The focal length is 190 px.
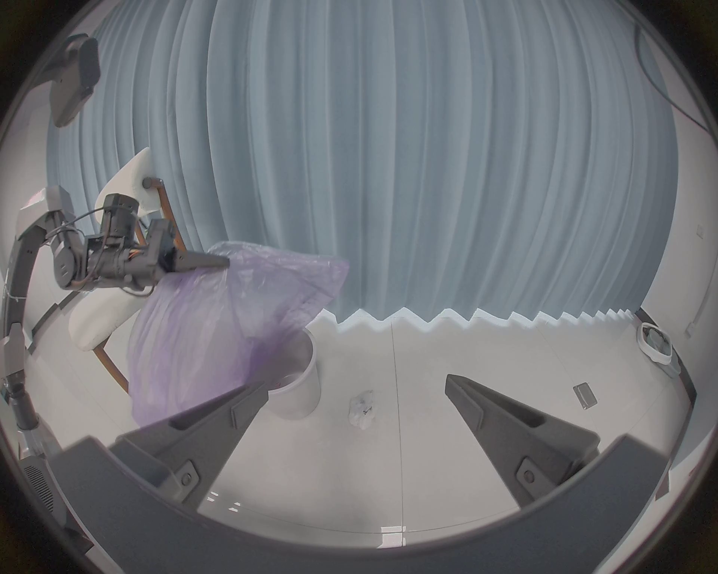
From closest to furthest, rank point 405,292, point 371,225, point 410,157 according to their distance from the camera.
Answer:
1. point 410,157
2. point 371,225
3. point 405,292

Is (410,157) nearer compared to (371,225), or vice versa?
(410,157)

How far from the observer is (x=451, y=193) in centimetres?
52.2

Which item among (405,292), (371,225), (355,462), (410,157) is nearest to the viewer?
(355,462)

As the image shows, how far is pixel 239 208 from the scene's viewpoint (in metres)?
0.60

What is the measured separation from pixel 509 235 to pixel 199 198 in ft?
3.73

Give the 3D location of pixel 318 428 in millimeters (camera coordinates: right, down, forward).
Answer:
(-115, 400, 477)

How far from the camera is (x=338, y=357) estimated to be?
689 millimetres

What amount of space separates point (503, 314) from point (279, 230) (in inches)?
39.43

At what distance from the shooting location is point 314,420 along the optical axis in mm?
496

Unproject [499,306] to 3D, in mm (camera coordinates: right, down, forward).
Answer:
(631, 80, 750)

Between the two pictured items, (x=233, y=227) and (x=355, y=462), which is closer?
(x=355, y=462)

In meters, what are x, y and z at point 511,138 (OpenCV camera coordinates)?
(0.466, -0.457, 0.398)

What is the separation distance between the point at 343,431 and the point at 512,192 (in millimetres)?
886

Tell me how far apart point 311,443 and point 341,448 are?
0.08 m

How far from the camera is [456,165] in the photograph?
0.47m

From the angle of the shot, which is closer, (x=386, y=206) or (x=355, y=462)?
(x=355, y=462)

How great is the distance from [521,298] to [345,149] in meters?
0.91

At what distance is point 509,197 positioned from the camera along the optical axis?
0.49m

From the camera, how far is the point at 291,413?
462 millimetres

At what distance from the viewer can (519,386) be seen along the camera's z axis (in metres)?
0.50

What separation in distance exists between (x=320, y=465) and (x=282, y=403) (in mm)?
200

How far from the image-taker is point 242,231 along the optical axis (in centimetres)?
63.7
